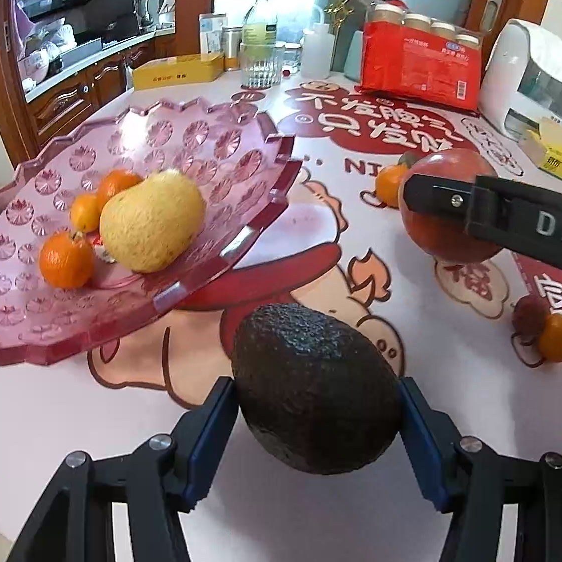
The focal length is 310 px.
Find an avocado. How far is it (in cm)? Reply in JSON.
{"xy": [319, 400], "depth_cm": 8.7}
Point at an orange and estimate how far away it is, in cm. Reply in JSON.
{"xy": [65, 257], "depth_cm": 15.3}
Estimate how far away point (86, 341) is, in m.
0.099
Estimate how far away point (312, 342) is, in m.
0.098
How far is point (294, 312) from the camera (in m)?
0.114
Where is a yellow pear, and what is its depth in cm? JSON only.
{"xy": [153, 220], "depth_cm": 15.5}
